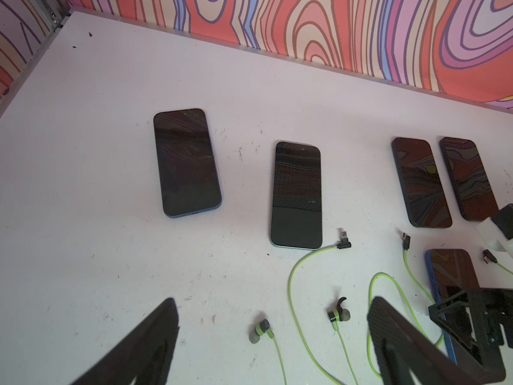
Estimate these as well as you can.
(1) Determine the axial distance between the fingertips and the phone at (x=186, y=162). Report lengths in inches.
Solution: 8.4 in.
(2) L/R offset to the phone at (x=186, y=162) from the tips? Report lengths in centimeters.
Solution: Left: 11.5 cm.
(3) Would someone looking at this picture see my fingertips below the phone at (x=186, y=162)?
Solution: Yes.
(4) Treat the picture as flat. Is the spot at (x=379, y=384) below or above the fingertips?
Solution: Below.
